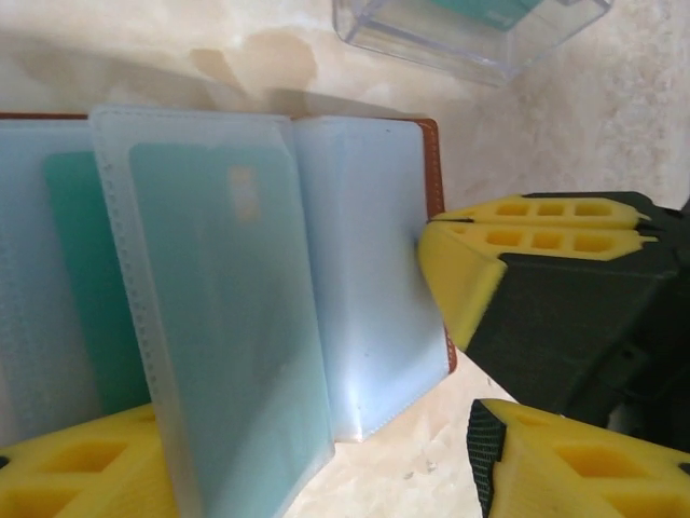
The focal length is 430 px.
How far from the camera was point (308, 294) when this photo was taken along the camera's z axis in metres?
0.110

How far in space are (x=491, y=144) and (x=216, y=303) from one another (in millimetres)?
163

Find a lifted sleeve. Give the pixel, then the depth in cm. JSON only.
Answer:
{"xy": [309, 378], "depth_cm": 10.7}

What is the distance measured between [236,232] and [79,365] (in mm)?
40

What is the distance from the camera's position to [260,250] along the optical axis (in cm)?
9.6

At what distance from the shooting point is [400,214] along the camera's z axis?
137mm

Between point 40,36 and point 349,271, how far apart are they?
87mm

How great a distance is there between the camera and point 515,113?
212mm

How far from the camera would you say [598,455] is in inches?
2.79

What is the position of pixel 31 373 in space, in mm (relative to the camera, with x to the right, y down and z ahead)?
(-56, 20, 76)

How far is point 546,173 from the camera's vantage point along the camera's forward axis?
239 mm

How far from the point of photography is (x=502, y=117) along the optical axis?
0.203 meters

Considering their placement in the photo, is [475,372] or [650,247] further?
[475,372]

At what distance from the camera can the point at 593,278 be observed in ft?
0.335

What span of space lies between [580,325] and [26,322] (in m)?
0.123

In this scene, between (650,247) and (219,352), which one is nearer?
(219,352)

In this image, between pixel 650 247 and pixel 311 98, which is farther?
pixel 311 98

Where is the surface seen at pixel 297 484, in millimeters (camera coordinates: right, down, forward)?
(-10, 52, 99)
